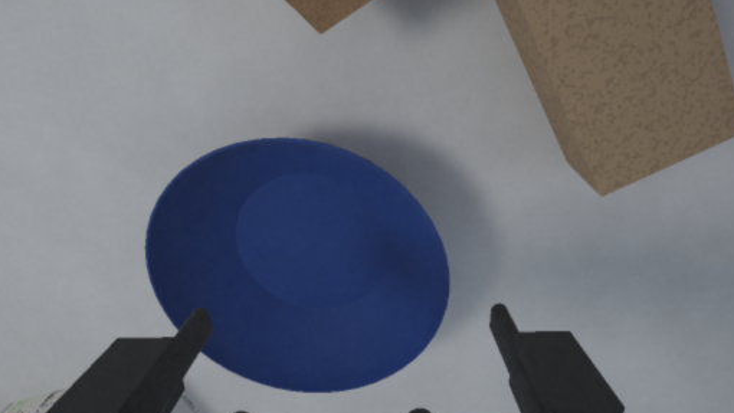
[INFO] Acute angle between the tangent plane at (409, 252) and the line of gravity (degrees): 46
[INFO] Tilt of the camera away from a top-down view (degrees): 26
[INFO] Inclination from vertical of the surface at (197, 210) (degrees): 41
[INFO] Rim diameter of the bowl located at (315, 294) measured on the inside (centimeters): 12.4
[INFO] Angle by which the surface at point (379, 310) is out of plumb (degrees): 47
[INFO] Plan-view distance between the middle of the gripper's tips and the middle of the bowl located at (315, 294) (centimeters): 3.1
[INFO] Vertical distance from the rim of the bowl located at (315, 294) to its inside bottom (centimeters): 3.1
